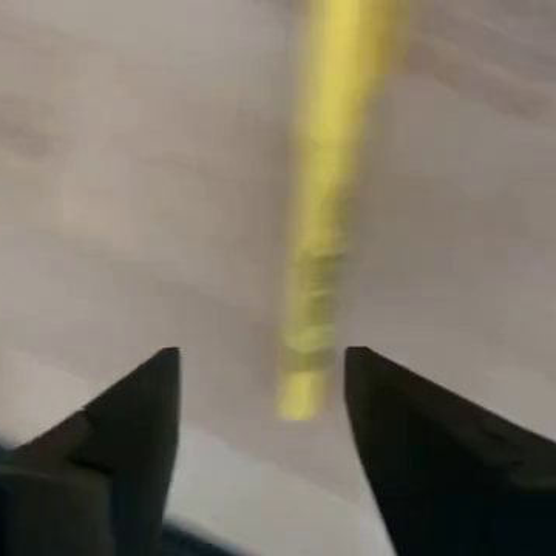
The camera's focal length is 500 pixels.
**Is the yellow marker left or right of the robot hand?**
For the yellow marker, it's right.

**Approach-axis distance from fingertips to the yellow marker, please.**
Around 1.6 centimetres forward.

